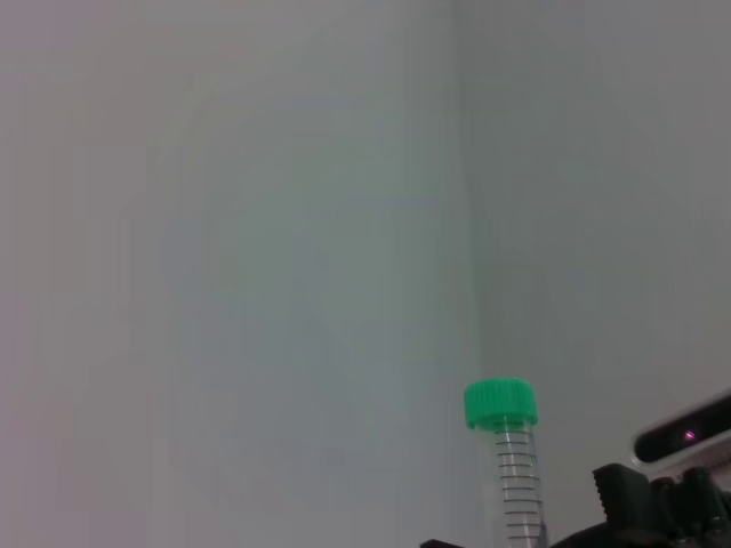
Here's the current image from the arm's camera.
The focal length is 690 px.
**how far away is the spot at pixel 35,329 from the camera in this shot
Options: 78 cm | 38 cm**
38 cm

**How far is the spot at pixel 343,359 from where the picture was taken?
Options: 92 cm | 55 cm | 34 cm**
55 cm

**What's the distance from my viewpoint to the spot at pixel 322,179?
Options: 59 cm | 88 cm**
59 cm

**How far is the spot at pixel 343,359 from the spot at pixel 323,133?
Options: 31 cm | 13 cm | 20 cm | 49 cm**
20 cm

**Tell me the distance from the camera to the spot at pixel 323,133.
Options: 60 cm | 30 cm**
60 cm

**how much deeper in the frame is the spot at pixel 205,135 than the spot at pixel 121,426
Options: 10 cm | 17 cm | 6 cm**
10 cm

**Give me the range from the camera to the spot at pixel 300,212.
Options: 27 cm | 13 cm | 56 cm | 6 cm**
56 cm

